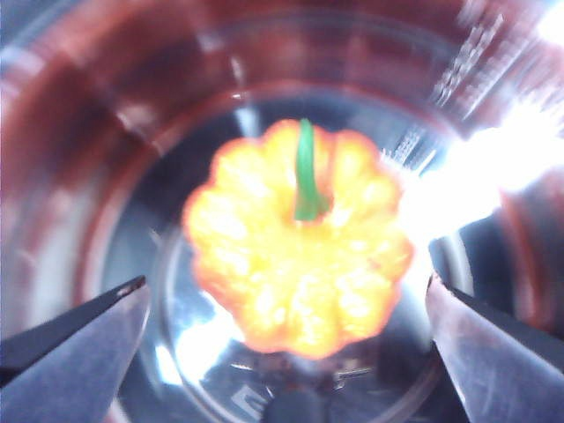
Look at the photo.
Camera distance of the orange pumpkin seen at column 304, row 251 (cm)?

About 12.4 cm.

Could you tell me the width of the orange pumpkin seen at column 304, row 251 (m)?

About 0.070 m.

